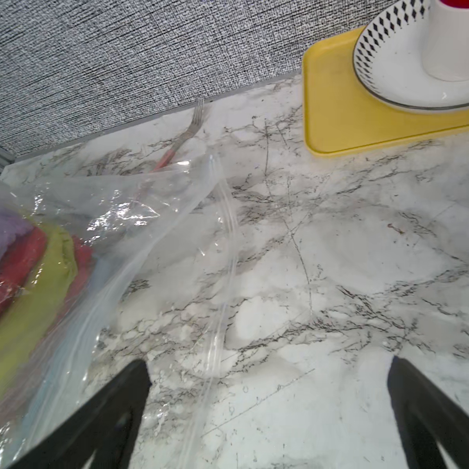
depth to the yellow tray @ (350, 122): 36.3 cm.
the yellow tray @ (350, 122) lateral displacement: 10.9 cm right.
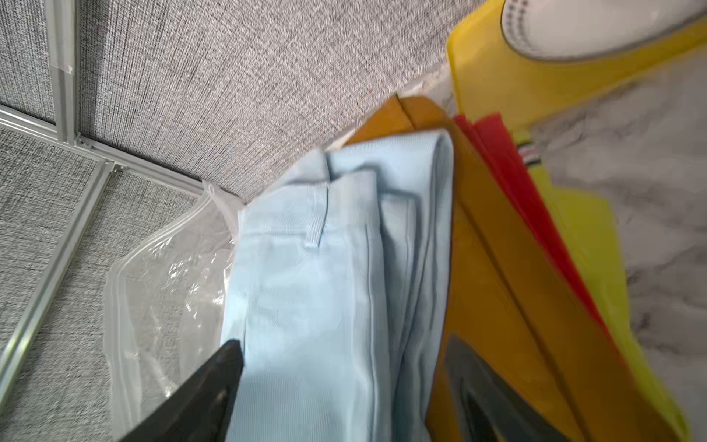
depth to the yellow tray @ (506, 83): 32.0 cm.
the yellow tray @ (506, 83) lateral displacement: 20.8 cm right.
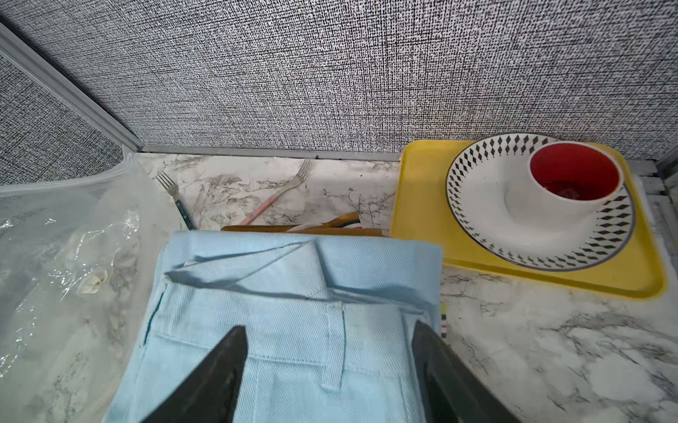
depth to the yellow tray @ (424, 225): 38.2 cm.
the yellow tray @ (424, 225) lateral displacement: 14.9 cm right.
